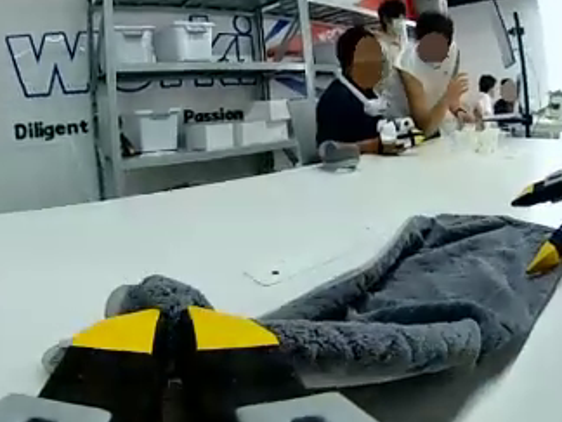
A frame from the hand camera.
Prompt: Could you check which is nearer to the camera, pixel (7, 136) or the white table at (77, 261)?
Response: the white table at (77, 261)

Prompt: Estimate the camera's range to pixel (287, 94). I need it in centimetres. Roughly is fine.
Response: roughly 321 centimetres

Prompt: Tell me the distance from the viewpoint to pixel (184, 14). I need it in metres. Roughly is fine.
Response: roughly 2.48 metres

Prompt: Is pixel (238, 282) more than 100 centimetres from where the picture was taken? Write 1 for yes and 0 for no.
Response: 0

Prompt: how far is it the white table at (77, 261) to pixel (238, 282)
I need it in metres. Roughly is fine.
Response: roughly 0.26 metres

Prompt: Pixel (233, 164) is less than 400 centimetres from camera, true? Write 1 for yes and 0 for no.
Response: 1

